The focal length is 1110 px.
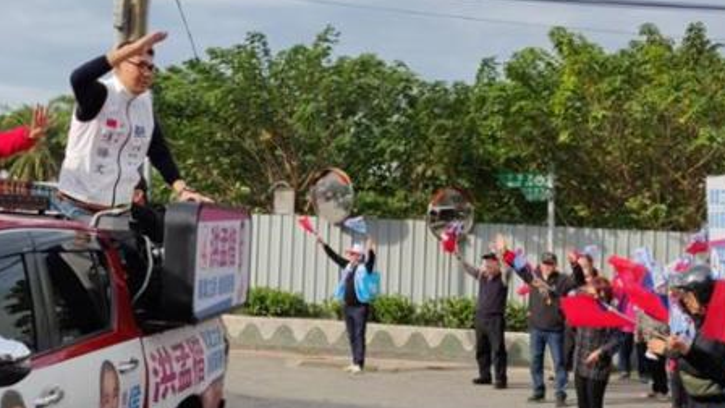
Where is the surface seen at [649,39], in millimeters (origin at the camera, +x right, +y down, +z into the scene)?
(5251, -3010, 20716)

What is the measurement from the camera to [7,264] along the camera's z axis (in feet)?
13.4

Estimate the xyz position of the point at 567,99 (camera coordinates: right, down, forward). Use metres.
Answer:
(3.42, -1.75, 18.88)

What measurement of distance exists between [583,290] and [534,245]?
8272 millimetres

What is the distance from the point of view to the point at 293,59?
19202 mm

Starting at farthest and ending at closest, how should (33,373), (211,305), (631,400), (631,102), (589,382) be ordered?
(631,102) > (631,400) > (589,382) > (211,305) > (33,373)

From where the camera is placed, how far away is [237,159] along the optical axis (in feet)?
64.6

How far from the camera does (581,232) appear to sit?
61.1 feet

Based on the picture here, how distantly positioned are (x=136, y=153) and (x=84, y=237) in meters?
1.51

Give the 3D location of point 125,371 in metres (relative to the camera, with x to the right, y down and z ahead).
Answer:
(-1.04, 0.73, 4.81)

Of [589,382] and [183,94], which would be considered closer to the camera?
[589,382]

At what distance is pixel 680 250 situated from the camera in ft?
60.8

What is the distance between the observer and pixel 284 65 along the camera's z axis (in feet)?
63.0

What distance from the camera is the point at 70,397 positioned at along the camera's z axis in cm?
417

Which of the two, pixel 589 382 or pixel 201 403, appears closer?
pixel 201 403

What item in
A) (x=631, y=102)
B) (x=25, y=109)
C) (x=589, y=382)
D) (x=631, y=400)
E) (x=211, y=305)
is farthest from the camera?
(x=25, y=109)

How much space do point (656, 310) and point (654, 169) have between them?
44.4 feet

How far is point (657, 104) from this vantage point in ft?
61.0

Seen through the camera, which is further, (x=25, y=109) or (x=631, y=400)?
(x=25, y=109)

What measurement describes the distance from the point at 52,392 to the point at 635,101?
1614cm

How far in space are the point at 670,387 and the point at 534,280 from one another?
7.15ft

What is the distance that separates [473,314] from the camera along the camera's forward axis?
17863 mm

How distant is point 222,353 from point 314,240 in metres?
12.3
